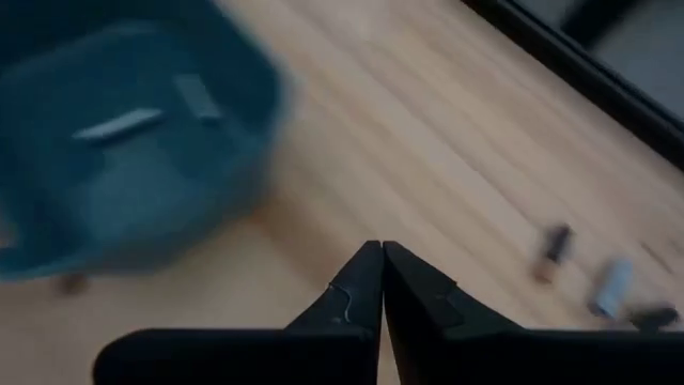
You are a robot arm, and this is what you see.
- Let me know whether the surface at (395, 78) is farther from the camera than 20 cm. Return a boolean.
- true
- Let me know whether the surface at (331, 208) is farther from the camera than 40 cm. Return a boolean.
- false
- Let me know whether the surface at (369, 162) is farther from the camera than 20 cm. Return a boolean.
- true
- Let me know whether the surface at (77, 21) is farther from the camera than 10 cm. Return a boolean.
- true
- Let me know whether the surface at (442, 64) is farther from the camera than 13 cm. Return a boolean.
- true
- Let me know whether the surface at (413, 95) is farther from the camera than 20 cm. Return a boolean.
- true
